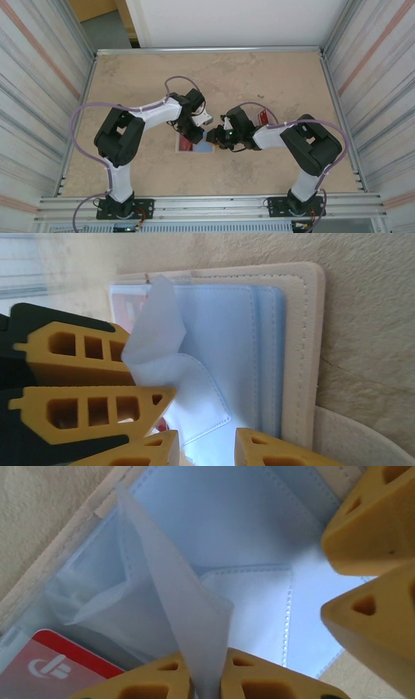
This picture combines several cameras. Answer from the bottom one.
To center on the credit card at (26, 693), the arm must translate left.
